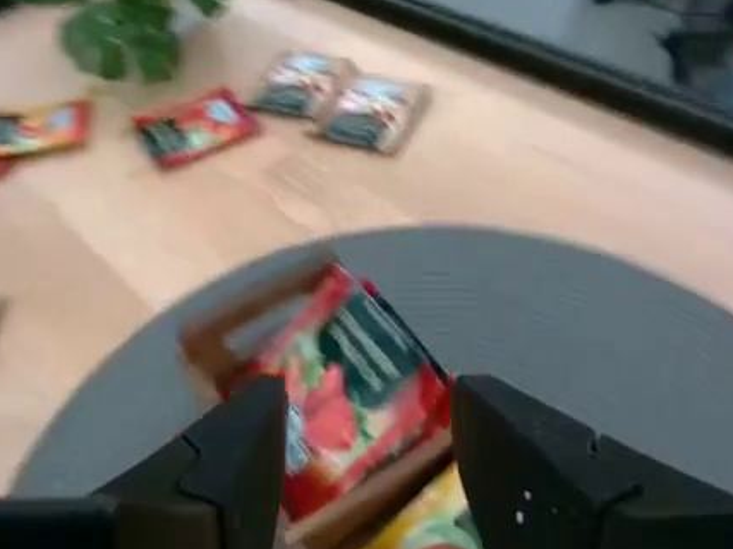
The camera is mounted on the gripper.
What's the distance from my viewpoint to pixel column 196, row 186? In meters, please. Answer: 0.343 metres.
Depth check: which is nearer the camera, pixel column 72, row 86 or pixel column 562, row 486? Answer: Pixel column 562, row 486.
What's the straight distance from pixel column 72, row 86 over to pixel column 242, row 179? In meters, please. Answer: 0.190 metres.
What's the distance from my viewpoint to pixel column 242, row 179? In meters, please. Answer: 0.346 metres.
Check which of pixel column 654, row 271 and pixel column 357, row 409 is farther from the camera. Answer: Pixel column 654, row 271.
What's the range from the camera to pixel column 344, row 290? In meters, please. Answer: 0.211 metres.
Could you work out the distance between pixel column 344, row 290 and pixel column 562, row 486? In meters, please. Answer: 0.147 metres.
